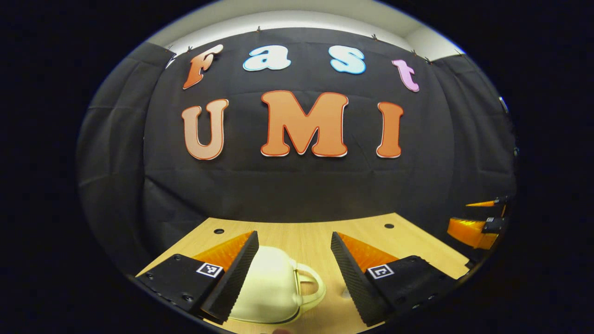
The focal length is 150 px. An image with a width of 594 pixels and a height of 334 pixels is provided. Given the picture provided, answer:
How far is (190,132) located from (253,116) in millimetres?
332

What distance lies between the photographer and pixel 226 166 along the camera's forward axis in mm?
626

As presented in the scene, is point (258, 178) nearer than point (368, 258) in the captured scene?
No

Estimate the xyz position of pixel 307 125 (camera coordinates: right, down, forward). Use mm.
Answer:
(45, -201, 572)

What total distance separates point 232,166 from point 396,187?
0.828m

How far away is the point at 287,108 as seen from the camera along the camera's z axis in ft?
1.795

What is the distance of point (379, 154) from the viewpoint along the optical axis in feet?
2.024

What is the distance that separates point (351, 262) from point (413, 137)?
2.391 feet

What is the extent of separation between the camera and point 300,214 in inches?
27.55

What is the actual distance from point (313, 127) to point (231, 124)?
0.349 m

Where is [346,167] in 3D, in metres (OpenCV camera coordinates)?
(0.221, -0.011, 0.630)

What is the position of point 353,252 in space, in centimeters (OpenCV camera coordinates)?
(4.5, 7.3, 9.3)

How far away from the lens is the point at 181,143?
0.581 metres

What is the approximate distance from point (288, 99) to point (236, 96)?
0.747 feet

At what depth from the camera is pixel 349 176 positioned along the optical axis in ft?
2.107

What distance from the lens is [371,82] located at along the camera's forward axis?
19.51 inches

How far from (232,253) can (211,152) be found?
63.2cm

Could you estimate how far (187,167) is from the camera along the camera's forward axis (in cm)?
61.5

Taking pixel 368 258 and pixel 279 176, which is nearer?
pixel 368 258

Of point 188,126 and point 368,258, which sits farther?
point 188,126

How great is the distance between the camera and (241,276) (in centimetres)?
7.4
